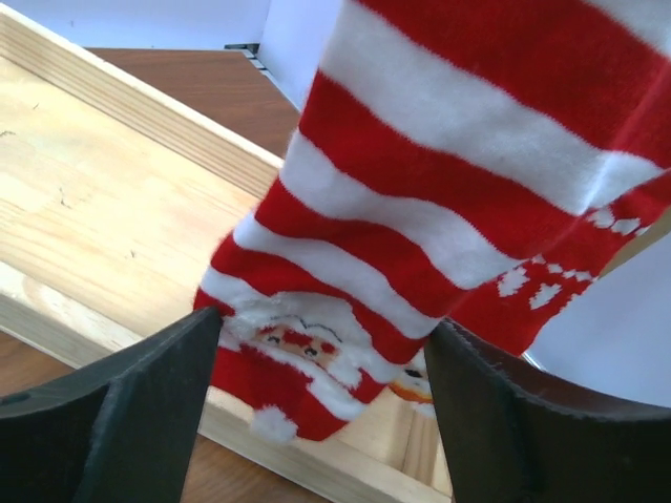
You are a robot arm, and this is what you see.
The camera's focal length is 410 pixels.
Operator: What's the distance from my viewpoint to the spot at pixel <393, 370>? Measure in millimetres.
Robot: It's about 138 millimetres away.
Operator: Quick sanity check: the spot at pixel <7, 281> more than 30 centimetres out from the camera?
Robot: No
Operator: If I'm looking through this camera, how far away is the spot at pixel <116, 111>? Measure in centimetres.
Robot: Roughly 40.8 centimetres.
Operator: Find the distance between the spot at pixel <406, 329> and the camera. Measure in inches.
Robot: Close to 5.0 inches.
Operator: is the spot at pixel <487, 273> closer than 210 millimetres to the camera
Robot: Yes
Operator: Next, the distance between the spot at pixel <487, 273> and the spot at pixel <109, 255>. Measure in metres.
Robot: Roughly 0.300 metres.
